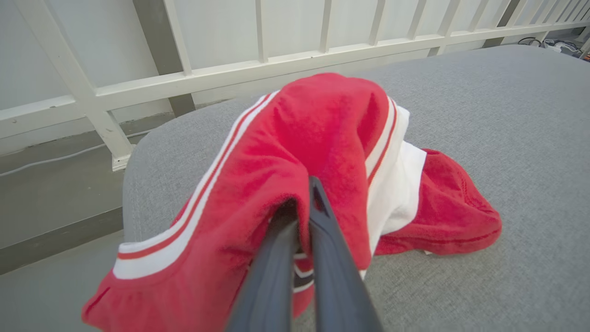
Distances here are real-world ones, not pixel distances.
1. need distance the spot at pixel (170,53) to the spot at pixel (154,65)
around 4.4 centimeters
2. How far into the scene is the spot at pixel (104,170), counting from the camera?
around 47.3 centimeters
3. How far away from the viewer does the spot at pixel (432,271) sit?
around 15.3 centimeters
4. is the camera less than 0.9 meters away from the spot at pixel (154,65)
yes
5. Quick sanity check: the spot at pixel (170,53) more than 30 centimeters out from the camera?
yes
